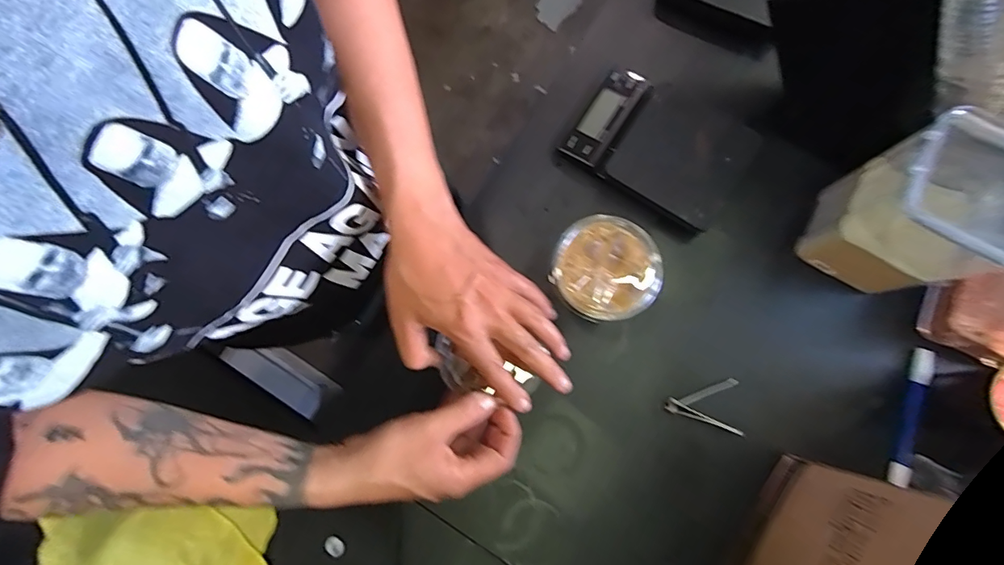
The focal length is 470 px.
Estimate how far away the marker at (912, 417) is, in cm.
48.9
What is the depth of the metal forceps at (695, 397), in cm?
49.1
